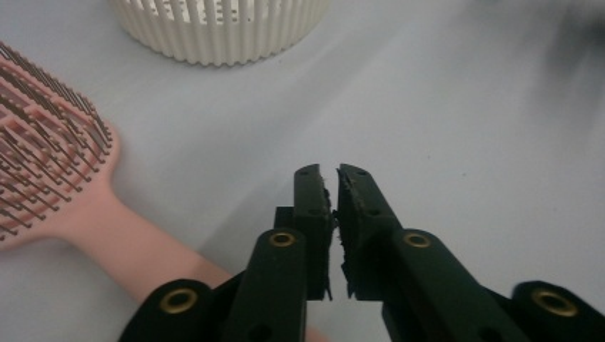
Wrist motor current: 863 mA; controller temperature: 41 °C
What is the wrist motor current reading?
The wrist motor current is 863 mA.
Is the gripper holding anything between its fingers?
No, nothing.
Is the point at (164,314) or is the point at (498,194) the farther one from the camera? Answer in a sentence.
It would be the point at (498,194).
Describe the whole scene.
A pale, plain surface fills most of the view, with a pink paddle-style hairbrush on the left and the lower part of a white ribbed basket at the top. The black gripper fingers reach in from the bottom, nearly closed, and part of the brush handle passes behind them. A blurry dark shadow is visible in the upper right.
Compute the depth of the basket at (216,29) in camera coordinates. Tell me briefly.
About 155 mm.
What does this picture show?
A black robot gripper is over a white surface with a pink hairbrush and part of a white slatted basket in view.
